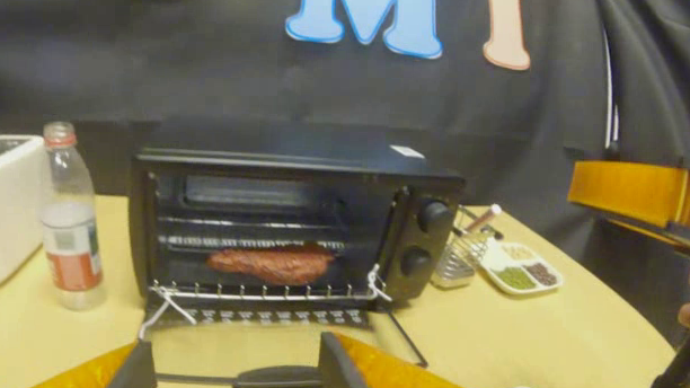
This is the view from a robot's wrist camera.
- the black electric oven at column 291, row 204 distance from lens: 60.4 centimeters
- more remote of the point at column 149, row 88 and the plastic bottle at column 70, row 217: The point at column 149, row 88
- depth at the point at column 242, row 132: 43.3 centimeters
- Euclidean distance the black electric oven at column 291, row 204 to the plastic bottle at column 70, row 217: 37.5 centimeters
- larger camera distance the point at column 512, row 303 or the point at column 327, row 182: The point at column 512, row 303
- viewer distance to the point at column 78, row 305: 30.4 centimeters
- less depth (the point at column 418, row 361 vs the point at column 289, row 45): The point at column 418, row 361
